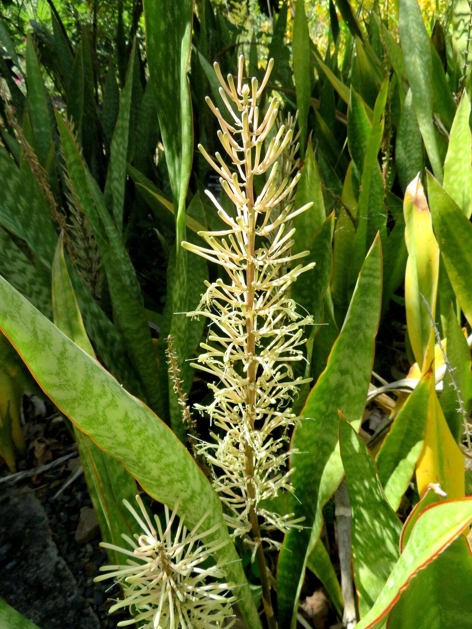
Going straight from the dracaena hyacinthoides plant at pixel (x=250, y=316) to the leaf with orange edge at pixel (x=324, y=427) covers 19.7 centimeters.
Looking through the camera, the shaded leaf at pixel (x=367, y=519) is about 61.2 centimeters away.
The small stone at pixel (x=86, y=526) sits 90.8 centimeters from the camera.
